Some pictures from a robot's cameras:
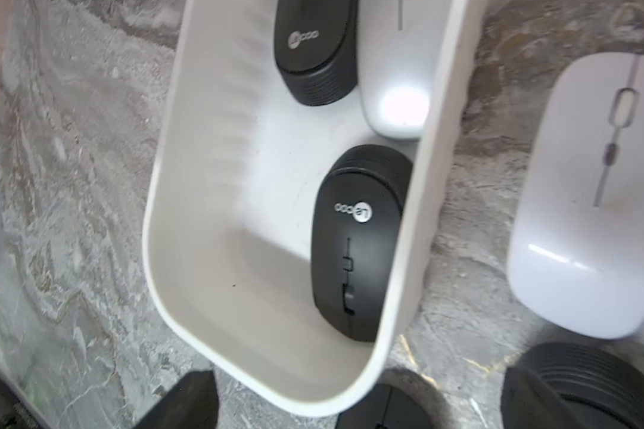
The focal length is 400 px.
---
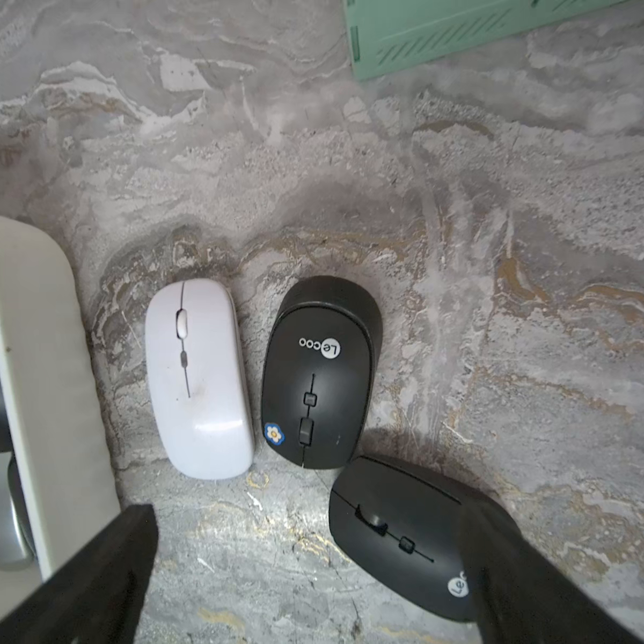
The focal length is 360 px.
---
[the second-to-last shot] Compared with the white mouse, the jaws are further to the left in the image.
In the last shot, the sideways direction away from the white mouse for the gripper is right.
